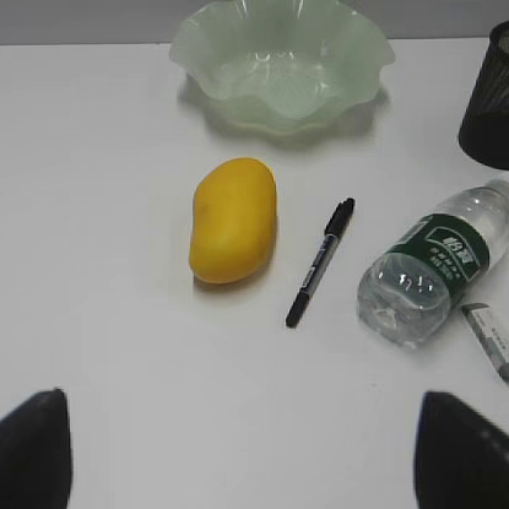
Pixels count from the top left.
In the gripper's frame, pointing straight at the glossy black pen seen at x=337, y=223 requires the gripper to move down.
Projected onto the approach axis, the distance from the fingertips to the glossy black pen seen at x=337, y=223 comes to 36 cm.
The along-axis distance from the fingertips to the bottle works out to 26 cm.
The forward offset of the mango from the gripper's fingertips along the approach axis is 31 cm.
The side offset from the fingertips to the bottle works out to 11 cm right.
